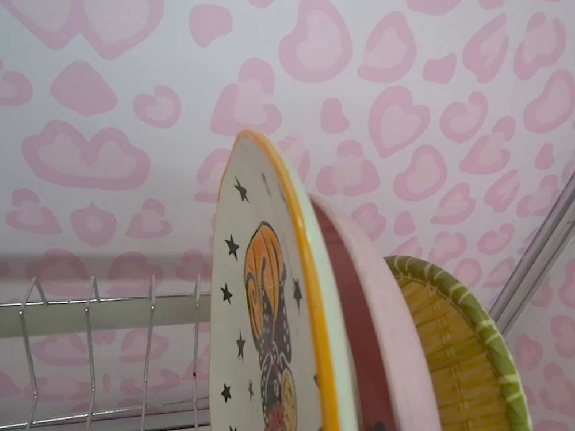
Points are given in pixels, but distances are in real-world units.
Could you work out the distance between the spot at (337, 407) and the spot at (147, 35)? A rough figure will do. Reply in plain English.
My estimate is 359mm.

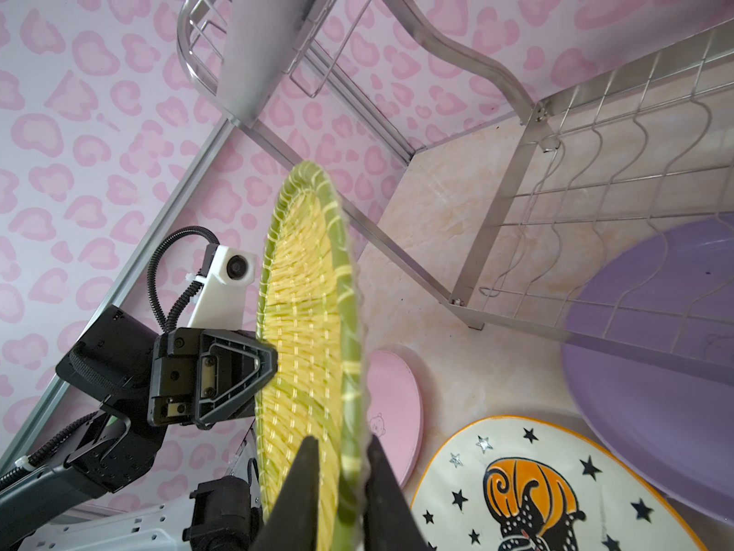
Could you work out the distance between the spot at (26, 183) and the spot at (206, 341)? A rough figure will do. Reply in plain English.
My estimate is 572mm.

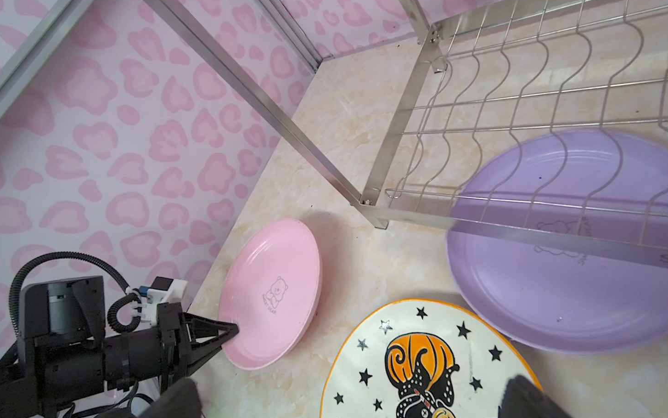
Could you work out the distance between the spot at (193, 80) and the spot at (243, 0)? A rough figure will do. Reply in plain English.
My estimate is 209mm.

